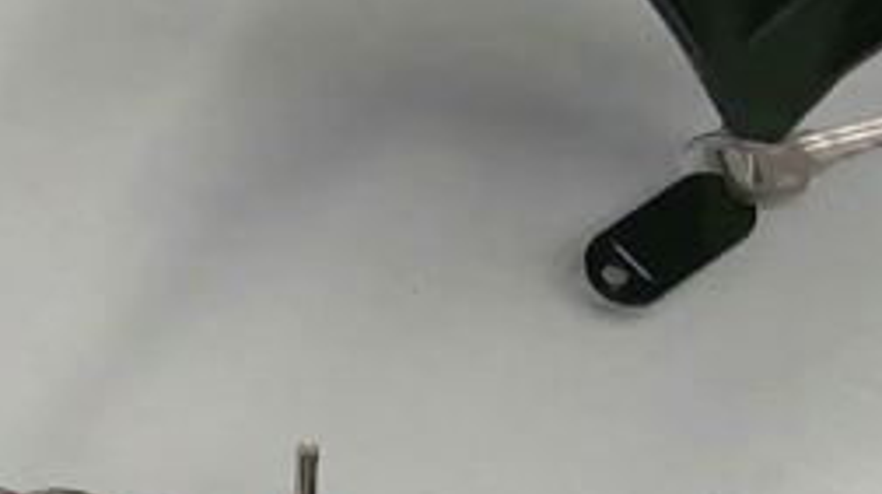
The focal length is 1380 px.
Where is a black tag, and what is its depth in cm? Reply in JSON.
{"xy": [694, 222], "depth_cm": 31.8}
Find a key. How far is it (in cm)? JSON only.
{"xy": [764, 176], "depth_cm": 32.2}
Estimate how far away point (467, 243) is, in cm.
33.4
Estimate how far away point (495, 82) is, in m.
0.35
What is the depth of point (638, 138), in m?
0.34
